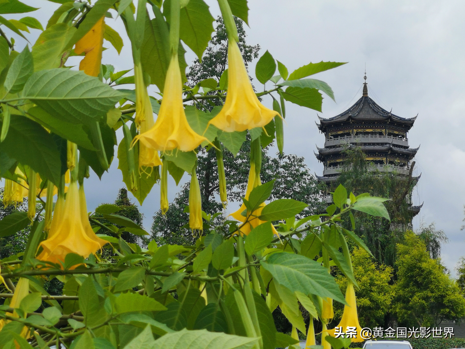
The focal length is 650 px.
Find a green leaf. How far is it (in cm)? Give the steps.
Pixel: (71, 95)
Edge pixels: (25, 85), (114, 103)
Size in the image = sqrt((114 - 25)^2 + (103 - 85)^2) = 91 px
True size ≈ 19.6 cm
Depth = focal length * true size / size in the image = 650 * 19.6 / 91 = 140.0 cm
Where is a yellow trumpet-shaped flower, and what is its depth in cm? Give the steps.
Pixel: (144, 118)
Edge pixels: (137, 64), (149, 166)
Size in the image = sqrt((149 - 137)^2 + (166 - 64)^2) = 103 px
True size ≈ 22.3 cm
Depth = focal length * true size / size in the image = 650 * 22.3 / 103 = 140.7 cm
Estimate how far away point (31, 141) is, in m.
1.441
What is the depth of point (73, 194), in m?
1.456
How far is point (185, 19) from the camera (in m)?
1.469
